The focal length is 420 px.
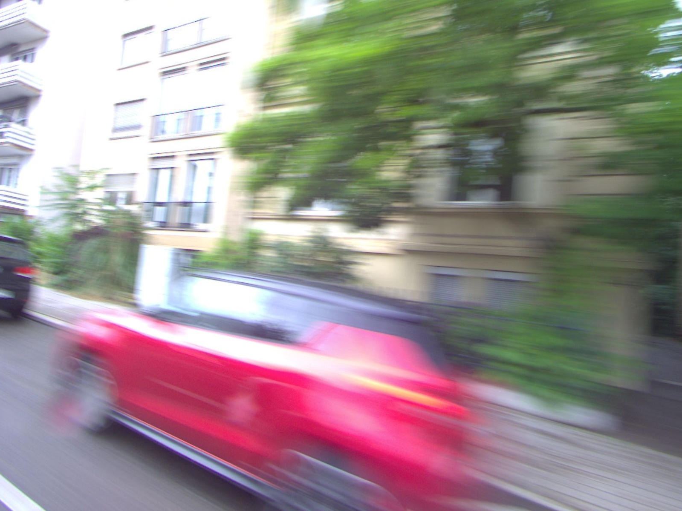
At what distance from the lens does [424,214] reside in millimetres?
9311

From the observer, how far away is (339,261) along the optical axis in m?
9.94

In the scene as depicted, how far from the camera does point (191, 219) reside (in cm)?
1304

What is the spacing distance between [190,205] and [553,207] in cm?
964

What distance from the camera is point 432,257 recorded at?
909 centimetres

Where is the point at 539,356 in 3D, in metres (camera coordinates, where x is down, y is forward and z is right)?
(1.35, 5.91, 2.76)

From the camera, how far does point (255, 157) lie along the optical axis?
6066 mm

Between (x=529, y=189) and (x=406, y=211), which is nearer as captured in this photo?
(x=529, y=189)

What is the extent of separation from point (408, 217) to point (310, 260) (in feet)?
7.77

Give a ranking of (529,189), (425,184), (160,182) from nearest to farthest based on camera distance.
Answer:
(529,189) < (425,184) < (160,182)

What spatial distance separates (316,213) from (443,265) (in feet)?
14.6

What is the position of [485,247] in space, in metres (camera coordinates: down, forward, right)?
(-0.15, 8.53, 2.88)

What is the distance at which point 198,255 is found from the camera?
1292cm

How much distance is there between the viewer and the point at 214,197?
12.8 meters

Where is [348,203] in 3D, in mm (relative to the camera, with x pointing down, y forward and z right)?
(-919, 7740, 137)

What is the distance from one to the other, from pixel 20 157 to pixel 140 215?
13.4 metres

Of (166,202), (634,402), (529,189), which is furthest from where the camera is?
(166,202)

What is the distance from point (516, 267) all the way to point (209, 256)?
7.19m

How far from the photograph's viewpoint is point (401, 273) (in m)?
9.40

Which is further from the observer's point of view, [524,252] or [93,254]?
[93,254]

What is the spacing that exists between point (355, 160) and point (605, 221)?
349 cm

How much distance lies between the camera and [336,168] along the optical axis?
5.25 m

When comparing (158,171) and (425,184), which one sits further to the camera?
(158,171)
